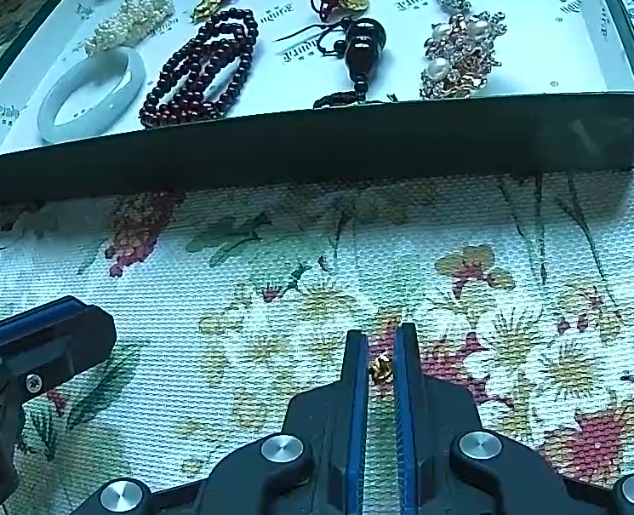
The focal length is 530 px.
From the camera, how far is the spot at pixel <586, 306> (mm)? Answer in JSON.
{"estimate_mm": 134}

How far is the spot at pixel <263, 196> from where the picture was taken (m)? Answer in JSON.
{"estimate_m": 0.19}

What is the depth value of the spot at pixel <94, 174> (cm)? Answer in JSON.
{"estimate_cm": 20}

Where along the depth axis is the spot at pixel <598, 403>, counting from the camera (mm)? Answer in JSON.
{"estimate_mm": 119}

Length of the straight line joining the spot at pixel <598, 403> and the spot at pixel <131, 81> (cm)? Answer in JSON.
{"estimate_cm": 25}

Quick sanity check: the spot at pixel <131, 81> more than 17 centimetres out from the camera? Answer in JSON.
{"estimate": true}

